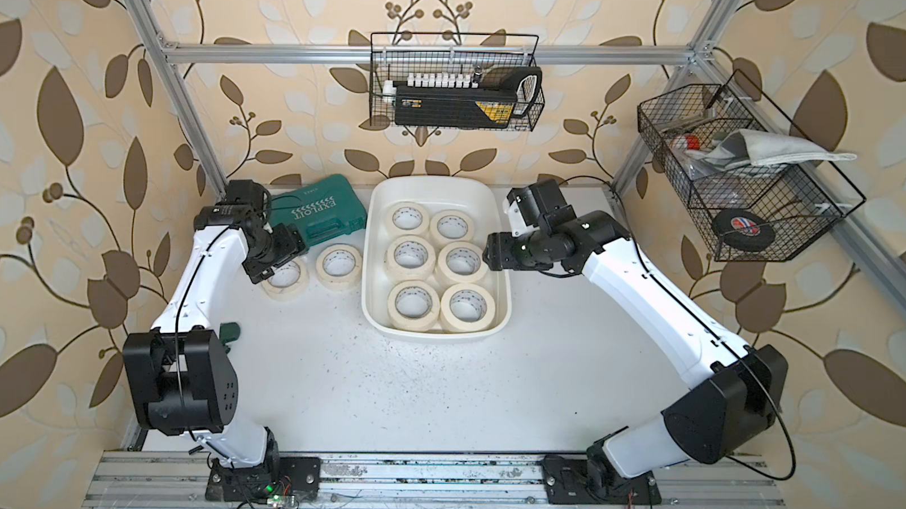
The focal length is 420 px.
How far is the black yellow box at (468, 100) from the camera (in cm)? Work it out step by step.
Endpoints: (468, 71), (468, 128)
True span ~ 11.7 cm
Span in pixels = 128 - 71 = 57 px
Depth = focal length * true span / span in pixels = 420 * 11.7 / 57 = 86.2 cm
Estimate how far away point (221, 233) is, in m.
0.576
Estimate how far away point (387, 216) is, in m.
1.131
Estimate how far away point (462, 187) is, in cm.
112.6
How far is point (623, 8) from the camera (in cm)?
87.8
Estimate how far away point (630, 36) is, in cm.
92.2
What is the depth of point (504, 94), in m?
0.853
